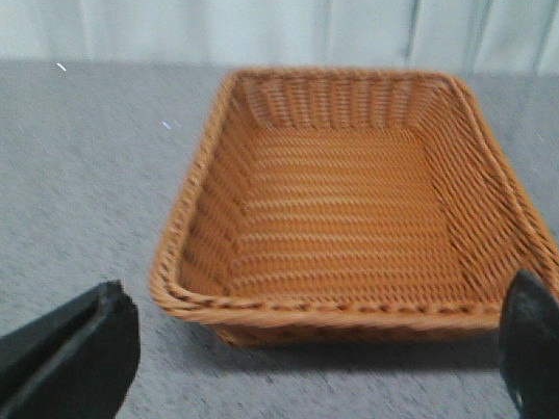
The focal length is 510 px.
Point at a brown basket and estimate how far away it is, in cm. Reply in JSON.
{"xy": [352, 205], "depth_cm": 43.7}
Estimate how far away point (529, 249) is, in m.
0.328
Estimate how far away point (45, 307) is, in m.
0.343
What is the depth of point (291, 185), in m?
0.455
